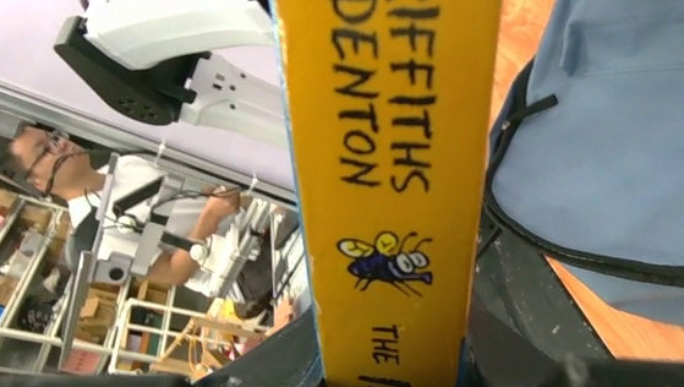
Of point [501, 331] and point [635, 65], the more distant from the viewpoint is point [635, 65].
Point [547, 70] sits 46.2 cm from the camera.
Point [652, 83] has a depth from the camera of 37.7 cm.
Comparing point [97, 121] with point [289, 284], the object at greater depth is point [289, 284].
Measured from the camera, point [574, 33] is 41.7 cm away.
The actual distance between point [652, 83] and point [574, 33] is close to 7.7 cm.
